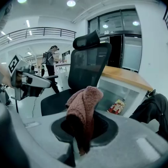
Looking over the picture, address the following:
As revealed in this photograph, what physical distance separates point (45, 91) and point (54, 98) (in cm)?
131.8

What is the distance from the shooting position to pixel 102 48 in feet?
1.07

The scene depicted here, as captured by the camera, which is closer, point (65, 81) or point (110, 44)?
point (110, 44)

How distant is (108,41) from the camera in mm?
2178

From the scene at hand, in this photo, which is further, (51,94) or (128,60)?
(128,60)

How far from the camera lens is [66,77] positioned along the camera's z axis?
2.61m

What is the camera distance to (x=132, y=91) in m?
1.36

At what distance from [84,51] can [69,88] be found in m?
1.35

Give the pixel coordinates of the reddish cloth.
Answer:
(84, 104)

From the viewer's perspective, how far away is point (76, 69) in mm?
548

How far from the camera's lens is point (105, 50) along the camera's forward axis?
0.31 m

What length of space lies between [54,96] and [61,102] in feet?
0.47

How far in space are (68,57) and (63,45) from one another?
120.7 cm

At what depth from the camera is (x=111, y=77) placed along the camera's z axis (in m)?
0.36

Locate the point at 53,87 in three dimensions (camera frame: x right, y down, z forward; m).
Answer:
(-0.399, 0.043, 0.592)

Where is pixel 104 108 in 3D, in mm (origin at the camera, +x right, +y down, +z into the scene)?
(408, 497, 903)

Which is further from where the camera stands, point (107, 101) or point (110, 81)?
point (107, 101)

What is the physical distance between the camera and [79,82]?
1.747 ft
